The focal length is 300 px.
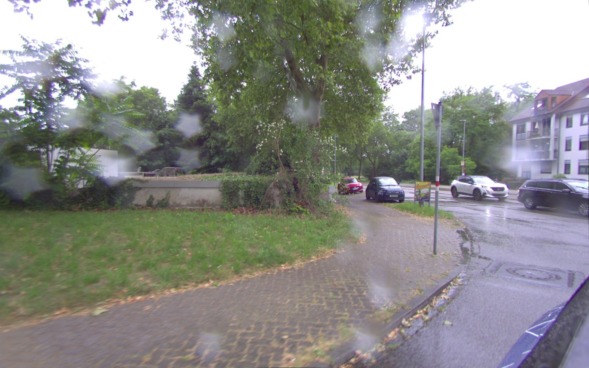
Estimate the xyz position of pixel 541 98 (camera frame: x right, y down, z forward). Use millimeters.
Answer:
(36232, -11349, 43919)

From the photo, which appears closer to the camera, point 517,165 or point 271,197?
point 271,197

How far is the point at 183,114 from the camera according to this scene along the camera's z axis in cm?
3722

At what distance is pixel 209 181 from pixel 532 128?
47.4 metres

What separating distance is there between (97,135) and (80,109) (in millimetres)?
1572

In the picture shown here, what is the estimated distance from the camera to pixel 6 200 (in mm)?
8794

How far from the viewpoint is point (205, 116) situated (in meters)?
37.8

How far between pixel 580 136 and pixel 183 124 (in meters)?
46.6

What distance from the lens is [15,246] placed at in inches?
186

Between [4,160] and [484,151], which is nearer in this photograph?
[4,160]

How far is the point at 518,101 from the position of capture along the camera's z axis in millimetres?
55095

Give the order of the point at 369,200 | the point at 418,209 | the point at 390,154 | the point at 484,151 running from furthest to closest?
1. the point at 390,154
2. the point at 484,151
3. the point at 369,200
4. the point at 418,209

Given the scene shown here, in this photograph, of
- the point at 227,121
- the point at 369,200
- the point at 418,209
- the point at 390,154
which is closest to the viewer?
the point at 418,209

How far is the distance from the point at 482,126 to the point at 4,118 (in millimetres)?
59263

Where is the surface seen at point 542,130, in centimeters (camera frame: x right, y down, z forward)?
(3354, -639, 4054)

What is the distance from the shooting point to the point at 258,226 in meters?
7.33

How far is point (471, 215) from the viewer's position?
40.3 feet

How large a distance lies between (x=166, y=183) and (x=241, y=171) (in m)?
3.63

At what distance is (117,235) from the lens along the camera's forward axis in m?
5.87

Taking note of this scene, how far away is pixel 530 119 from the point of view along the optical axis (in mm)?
41291

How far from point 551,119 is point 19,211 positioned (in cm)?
5201

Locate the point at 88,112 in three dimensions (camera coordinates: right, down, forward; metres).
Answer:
(-7.04, -2.29, 10.62)

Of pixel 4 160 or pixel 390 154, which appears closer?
pixel 4 160
